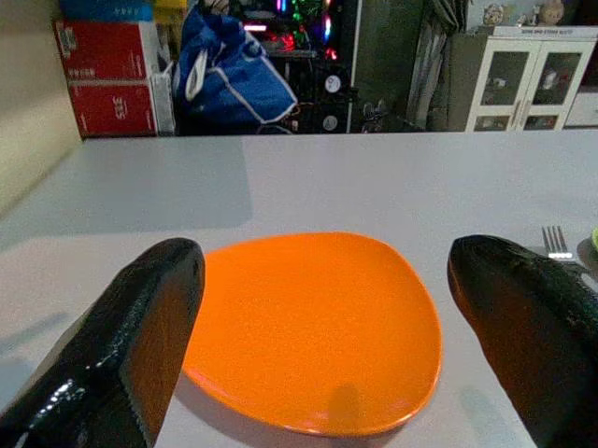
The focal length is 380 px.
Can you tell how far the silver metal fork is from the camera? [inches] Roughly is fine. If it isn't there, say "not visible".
16 inches
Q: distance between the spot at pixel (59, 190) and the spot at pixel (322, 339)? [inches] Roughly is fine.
17 inches
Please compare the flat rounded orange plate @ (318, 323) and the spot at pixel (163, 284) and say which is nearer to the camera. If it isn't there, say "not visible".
the spot at pixel (163, 284)
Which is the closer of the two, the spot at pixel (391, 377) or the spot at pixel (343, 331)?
the spot at pixel (391, 377)
